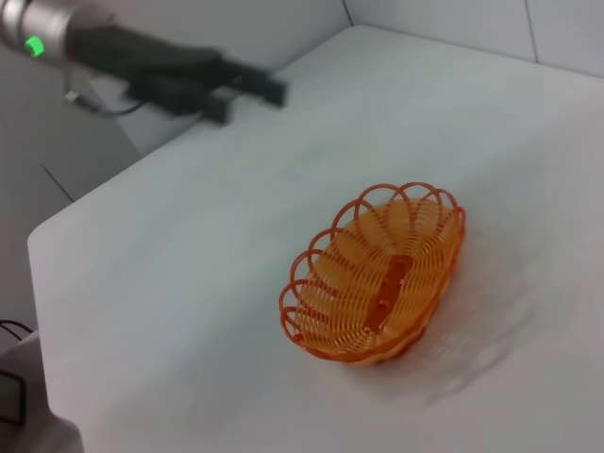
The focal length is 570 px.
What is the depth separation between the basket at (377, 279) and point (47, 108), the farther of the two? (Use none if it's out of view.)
about 66.7 cm
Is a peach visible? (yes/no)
no
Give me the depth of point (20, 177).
about 117.1 cm
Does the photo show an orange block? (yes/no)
no
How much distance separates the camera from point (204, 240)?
about 63.1 cm
